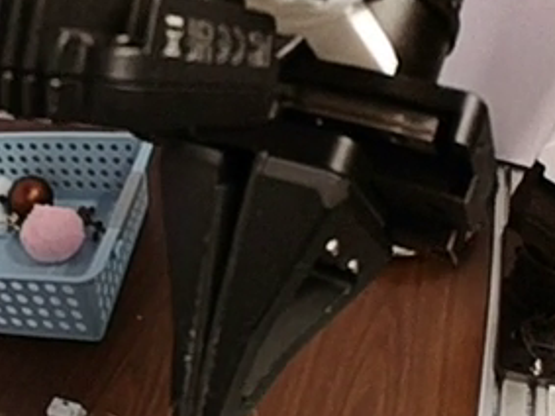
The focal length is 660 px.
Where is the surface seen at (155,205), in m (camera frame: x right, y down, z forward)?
(-0.127, -0.004, 0.688)

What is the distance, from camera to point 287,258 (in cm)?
15.4

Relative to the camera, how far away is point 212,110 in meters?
0.109

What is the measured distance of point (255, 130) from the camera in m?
0.160

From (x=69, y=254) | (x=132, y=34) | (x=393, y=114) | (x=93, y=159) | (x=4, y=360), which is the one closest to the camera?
(x=132, y=34)

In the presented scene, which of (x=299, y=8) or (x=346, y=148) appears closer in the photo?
(x=299, y=8)

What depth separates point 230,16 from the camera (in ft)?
0.340

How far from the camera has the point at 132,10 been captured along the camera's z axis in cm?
9.0

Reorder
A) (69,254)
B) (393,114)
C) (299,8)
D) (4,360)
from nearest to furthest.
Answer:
(299,8) < (393,114) < (4,360) < (69,254)

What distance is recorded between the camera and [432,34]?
0.585 feet

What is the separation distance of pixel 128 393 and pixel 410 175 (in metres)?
0.400

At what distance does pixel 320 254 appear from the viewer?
0.158 m

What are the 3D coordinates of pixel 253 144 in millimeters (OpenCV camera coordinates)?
(-6, -15, 158)

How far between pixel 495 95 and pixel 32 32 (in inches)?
27.70

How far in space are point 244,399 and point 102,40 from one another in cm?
11.5

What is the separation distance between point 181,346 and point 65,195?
55.9 centimetres

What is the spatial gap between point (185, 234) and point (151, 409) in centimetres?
36.4

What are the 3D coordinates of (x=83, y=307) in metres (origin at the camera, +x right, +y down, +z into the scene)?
(-0.154, 0.077, 0.505)

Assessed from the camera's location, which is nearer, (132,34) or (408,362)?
(132,34)

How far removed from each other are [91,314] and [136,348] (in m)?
0.051

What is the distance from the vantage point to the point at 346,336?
552 mm

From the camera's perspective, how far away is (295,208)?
15.1 centimetres

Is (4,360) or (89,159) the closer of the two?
(4,360)
